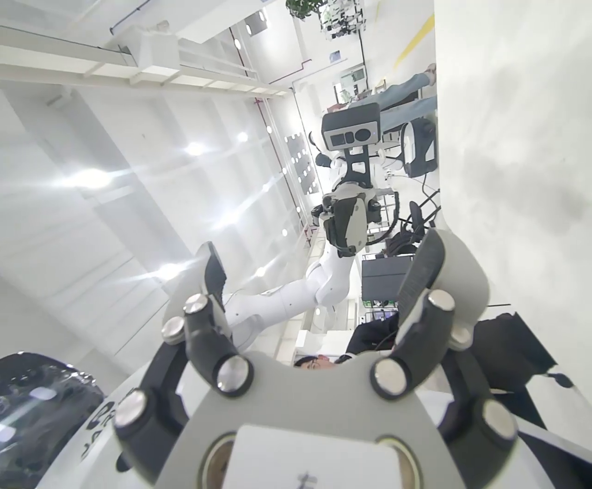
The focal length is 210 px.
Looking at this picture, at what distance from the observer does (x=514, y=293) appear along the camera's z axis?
0.247m

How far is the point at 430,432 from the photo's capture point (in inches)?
1.88

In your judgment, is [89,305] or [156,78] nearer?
[89,305]

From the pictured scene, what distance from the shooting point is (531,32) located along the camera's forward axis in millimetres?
169

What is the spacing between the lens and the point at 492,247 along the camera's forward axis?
0.927 ft

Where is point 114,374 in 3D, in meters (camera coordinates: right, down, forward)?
(-3.603, 2.634, 3.708)

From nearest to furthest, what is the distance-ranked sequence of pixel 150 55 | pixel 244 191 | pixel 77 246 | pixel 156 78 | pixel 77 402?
pixel 77 402 < pixel 77 246 < pixel 150 55 < pixel 156 78 < pixel 244 191

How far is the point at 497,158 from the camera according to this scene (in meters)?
0.241

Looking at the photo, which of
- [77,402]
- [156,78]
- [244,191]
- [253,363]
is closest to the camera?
[253,363]

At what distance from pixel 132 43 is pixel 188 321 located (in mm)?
6067

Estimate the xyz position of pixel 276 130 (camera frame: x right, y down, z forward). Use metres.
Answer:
(-1.264, -3.356, 7.010)

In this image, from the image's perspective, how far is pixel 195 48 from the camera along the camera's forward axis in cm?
490.7

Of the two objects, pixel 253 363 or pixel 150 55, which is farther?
pixel 150 55

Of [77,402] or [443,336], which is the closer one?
[443,336]

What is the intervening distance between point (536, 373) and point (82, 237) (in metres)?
5.411

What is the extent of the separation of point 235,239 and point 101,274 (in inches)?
103.65

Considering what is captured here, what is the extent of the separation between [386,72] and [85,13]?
5.279 meters

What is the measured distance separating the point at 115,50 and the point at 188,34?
1.355 meters

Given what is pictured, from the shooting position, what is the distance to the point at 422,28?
222.0 cm

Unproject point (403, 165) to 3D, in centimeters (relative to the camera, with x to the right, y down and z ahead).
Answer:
(121.5, -85.3, 277.6)

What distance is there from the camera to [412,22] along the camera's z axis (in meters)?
2.444

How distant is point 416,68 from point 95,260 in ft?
19.204

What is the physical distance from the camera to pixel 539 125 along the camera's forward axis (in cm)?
17.8
